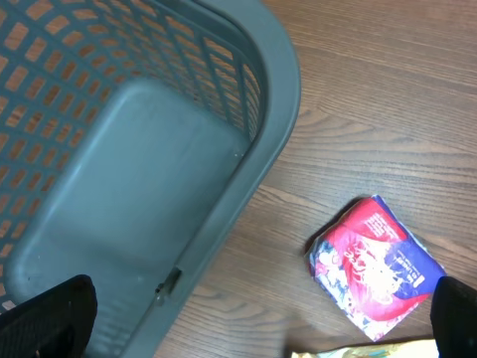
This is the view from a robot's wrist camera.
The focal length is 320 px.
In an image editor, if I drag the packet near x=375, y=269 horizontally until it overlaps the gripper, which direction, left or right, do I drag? Left.
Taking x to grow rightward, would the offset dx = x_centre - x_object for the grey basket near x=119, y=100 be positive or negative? Positive.
